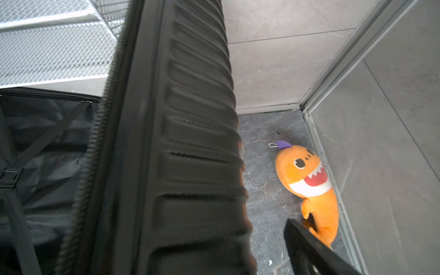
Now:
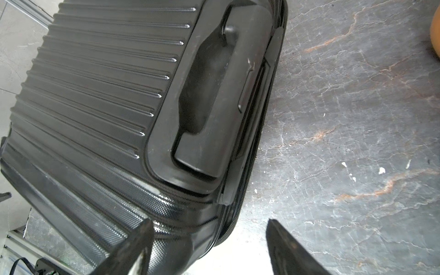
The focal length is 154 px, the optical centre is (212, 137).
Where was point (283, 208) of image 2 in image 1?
out of view
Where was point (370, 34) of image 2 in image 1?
[252, 161]
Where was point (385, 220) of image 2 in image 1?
out of view
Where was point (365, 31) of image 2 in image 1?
[249, 158]
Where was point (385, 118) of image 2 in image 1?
[266, 221]
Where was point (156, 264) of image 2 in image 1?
out of view
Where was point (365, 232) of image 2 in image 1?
out of view
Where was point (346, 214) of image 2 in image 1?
out of view
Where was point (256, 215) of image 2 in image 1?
out of view
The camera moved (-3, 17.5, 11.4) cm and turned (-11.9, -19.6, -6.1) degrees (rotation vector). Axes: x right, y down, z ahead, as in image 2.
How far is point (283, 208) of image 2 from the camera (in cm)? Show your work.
Same point in image 1: out of view, so can't triangulate
Estimated depth ≈ 27.7 cm
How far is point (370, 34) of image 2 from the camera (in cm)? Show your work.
Same point in image 1: (252, 161)
Lens distortion: small, but non-square pixels can throw off triangulation
Estimated depth ≈ 28.7 cm
